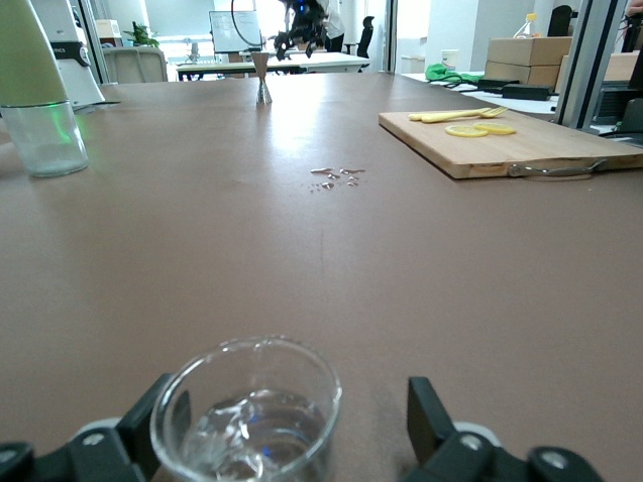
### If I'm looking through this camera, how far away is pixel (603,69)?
Roughly 55.8 centimetres

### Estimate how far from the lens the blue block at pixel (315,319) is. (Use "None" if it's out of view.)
None

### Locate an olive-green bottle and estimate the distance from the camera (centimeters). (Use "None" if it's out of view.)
(34,91), 44.2 centimetres

